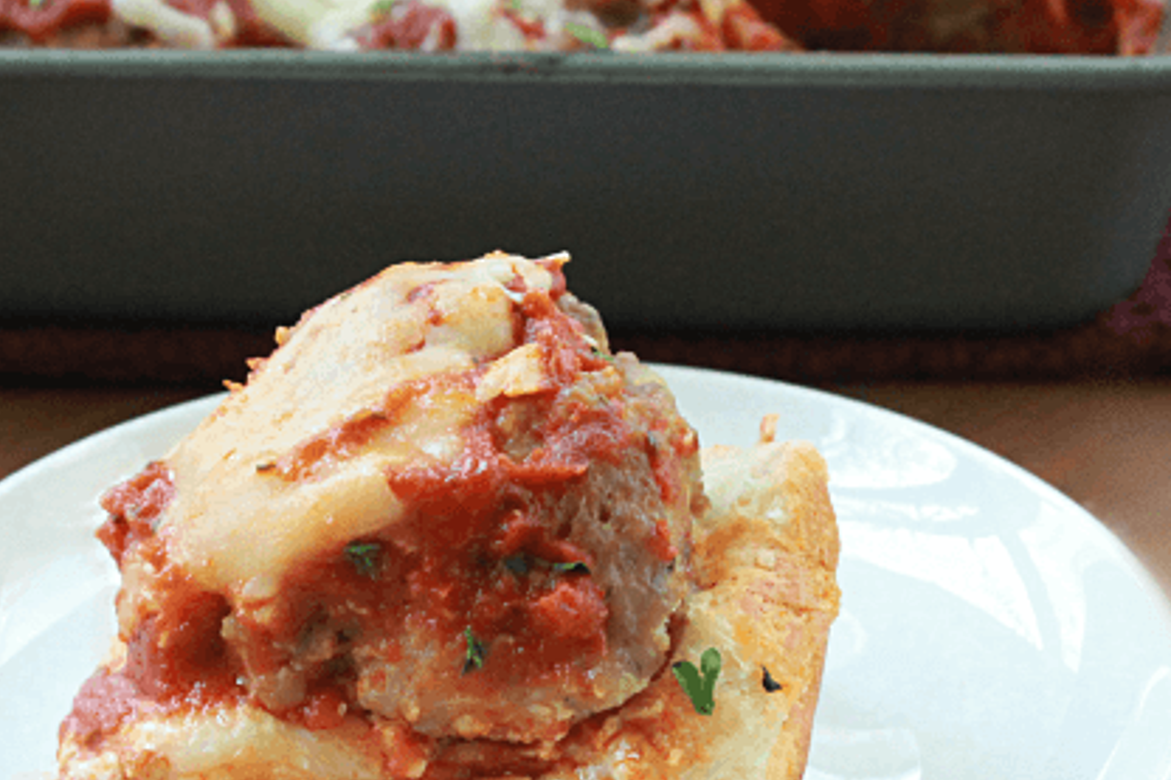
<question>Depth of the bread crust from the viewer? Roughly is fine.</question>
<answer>About 300 mm from the camera.</answer>
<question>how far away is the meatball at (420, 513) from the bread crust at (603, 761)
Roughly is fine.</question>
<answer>37 mm</answer>
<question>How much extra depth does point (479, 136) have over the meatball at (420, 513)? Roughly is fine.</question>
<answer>144 mm more distance.</answer>
